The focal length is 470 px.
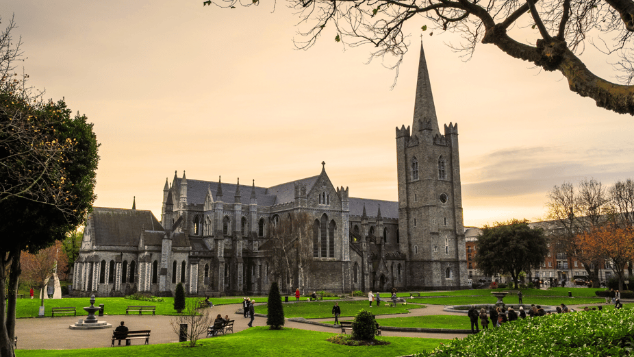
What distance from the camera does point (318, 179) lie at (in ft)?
219

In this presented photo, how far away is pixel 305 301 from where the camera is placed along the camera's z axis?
164 ft

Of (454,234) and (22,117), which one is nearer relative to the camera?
(22,117)

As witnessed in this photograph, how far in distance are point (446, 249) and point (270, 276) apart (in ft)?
100

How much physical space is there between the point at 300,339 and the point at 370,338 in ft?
11.2

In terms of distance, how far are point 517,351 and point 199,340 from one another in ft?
51.9

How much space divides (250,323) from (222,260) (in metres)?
32.5

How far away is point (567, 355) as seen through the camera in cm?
870

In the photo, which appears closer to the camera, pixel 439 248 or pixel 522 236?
pixel 522 236

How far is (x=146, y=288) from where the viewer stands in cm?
5480

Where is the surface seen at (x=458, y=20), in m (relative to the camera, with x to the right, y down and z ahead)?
(3.08, -3.44, 10.21)

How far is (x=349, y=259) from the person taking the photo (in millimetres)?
67186

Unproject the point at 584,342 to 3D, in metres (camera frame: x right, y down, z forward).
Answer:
(5.45, 3.34, 9.56)

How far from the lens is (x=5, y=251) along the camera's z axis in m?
18.0

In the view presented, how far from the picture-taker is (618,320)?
1107 cm

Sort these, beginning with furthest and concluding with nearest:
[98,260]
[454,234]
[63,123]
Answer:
[454,234]
[98,260]
[63,123]

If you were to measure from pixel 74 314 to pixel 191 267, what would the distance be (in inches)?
886

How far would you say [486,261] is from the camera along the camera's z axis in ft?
213

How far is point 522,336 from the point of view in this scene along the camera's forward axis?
37.1ft

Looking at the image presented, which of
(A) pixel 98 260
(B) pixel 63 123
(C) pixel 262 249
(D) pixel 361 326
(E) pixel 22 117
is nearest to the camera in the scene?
(E) pixel 22 117

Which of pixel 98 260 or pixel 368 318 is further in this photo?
pixel 98 260

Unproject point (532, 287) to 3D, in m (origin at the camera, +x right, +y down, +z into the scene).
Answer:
(30.72, 15.54, 66.92)

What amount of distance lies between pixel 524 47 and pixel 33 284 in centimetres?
7595
